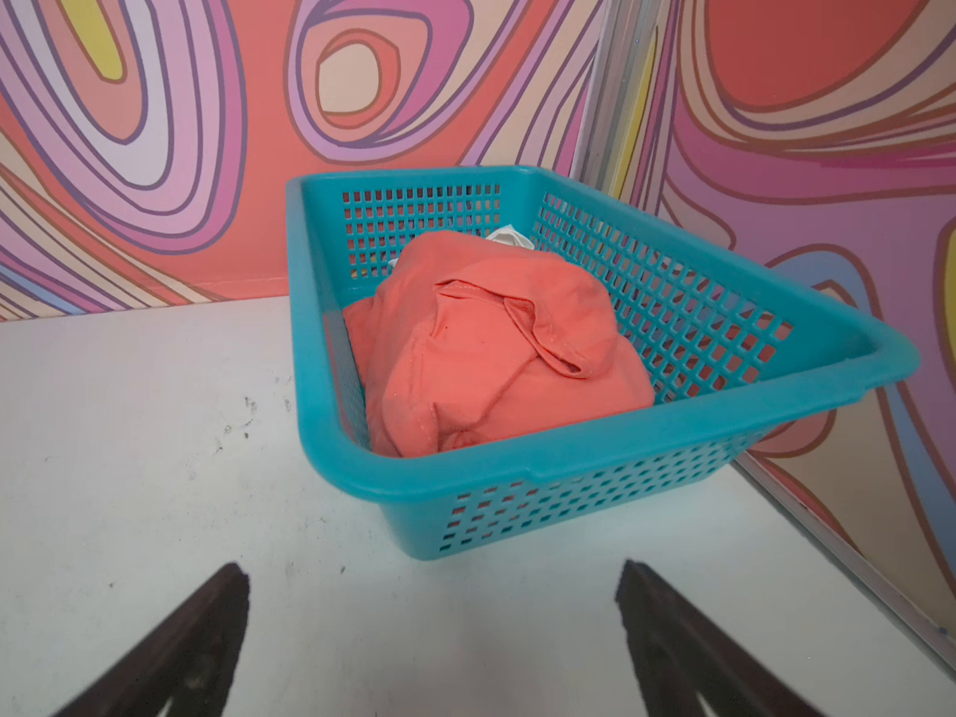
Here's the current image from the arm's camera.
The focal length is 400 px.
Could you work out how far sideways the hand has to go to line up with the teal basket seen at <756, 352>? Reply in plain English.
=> The left/right gap between the gripper fingers and the teal basket seen at <756, 352> measures 17.9 centimeters to the right.
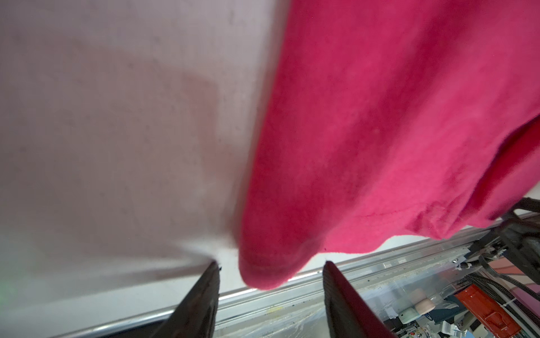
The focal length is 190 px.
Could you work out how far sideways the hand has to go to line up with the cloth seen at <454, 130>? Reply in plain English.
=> The left/right gap between the gripper fingers and the cloth seen at <454, 130> measures 7.4 centimeters to the right.
